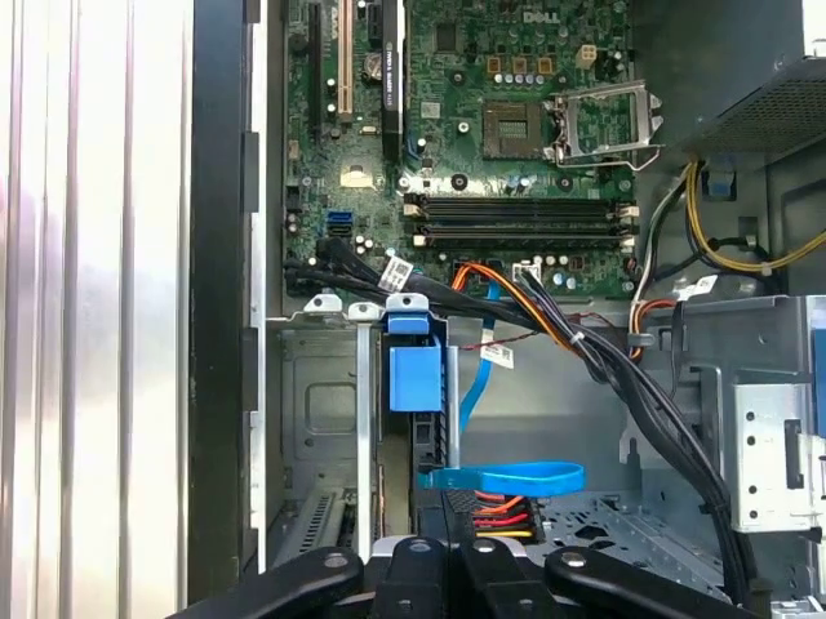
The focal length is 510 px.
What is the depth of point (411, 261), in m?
0.350
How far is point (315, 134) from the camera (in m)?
0.351
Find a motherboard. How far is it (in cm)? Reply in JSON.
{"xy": [422, 119], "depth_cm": 35.7}
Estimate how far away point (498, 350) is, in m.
0.308
